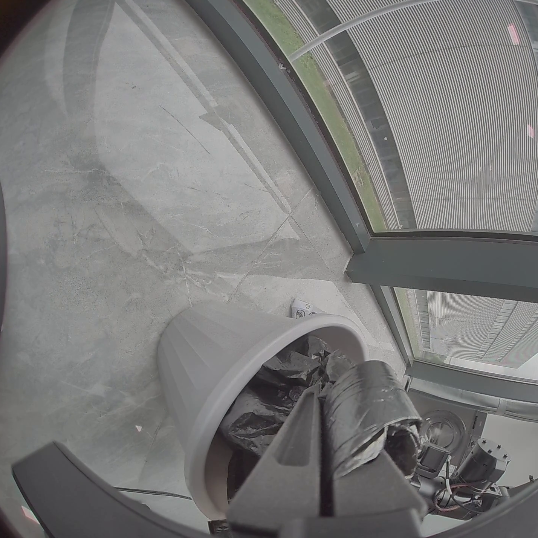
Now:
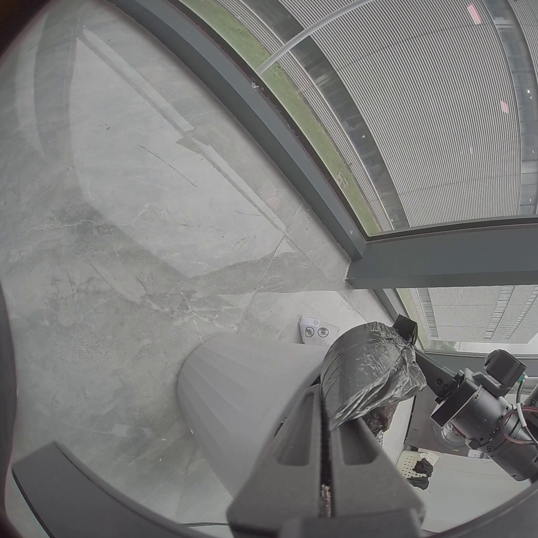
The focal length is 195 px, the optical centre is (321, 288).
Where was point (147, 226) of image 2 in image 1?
[156, 183]
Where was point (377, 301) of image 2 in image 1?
[373, 299]
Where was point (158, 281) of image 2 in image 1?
[157, 238]
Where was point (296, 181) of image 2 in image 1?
[309, 165]
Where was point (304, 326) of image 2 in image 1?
[296, 308]
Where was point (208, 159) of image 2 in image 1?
[225, 129]
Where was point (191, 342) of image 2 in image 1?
[180, 303]
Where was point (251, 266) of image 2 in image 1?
[252, 239]
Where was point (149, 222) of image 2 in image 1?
[158, 180]
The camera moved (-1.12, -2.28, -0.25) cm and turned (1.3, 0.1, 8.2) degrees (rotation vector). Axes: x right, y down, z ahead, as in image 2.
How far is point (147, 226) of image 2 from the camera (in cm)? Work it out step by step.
Same point in image 1: (156, 183)
Lens distortion: too large to triangulate
Depth by eye ~ 21.3 cm
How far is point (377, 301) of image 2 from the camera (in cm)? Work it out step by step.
Same point in image 1: (373, 299)
Lens distortion: small
Corrected for the turn = (373, 299) rotated by (-1.3, -0.1, -8.2) degrees = (374, 296)
Parallax in y = 296 - 301 = -5 px, too small to triangulate
Depth by eye ~ 83.7 cm
